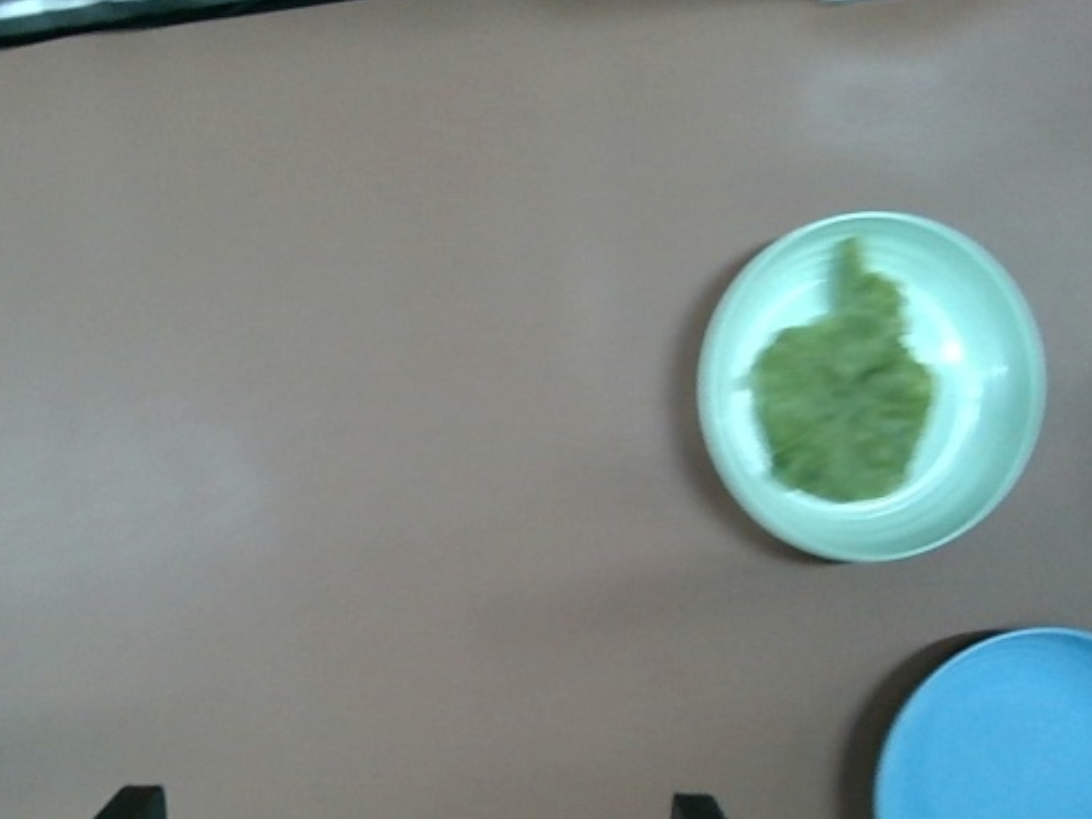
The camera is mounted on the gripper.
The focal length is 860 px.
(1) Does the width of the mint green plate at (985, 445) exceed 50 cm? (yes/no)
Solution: No
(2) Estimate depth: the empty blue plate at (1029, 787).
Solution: 51.4 cm
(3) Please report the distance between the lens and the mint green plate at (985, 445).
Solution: 49.8 cm
